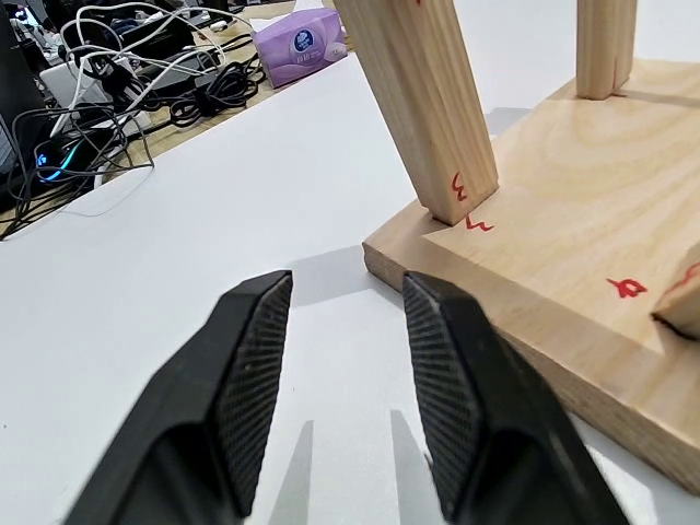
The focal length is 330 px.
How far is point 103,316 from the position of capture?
22.1 centimetres

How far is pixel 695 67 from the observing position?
0.638ft

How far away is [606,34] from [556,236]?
0.131m

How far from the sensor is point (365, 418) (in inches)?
5.29

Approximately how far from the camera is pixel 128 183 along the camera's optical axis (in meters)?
0.372

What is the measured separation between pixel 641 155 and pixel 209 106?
508 millimetres

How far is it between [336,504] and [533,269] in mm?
116

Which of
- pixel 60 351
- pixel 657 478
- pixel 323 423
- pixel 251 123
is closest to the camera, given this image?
pixel 657 478

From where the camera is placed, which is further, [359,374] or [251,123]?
[251,123]

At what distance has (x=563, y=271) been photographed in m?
0.129

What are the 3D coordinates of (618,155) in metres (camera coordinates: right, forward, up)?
(0.134, 0.164, 0.058)

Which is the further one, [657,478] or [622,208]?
[622,208]

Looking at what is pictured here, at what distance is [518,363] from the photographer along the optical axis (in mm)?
60

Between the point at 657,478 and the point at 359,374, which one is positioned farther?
the point at 359,374

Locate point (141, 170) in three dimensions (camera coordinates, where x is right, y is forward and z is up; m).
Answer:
(-0.246, 0.395, 0.121)

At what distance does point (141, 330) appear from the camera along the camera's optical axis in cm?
20.2

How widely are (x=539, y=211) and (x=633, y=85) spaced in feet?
0.424

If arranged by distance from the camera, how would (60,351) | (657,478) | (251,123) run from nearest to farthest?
1. (657,478)
2. (60,351)
3. (251,123)

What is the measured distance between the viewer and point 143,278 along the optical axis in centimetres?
23.9

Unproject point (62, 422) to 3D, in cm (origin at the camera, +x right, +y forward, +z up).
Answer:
(-14.7, 17.0, -7.8)

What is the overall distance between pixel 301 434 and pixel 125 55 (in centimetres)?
65.7

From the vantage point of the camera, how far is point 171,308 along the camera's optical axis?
8.24 inches
